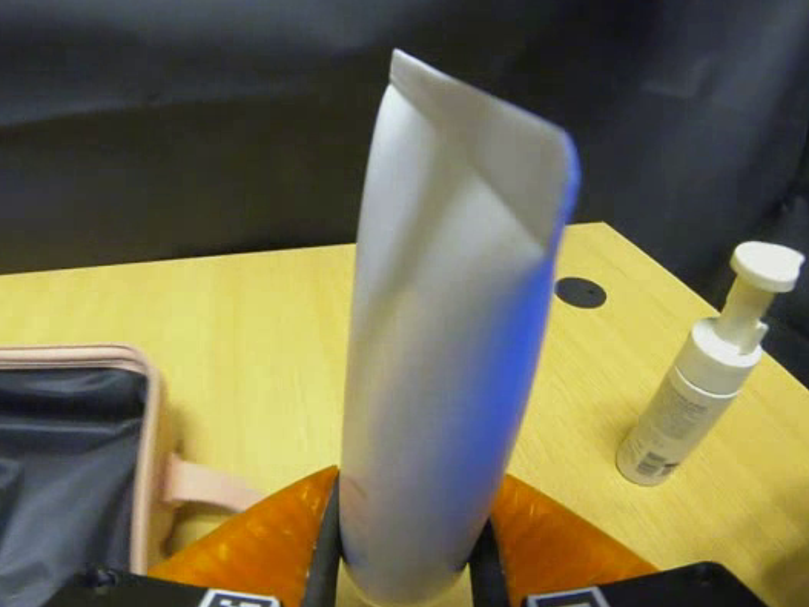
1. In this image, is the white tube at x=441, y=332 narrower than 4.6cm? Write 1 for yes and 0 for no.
1
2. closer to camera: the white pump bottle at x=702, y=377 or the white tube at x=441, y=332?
white tube
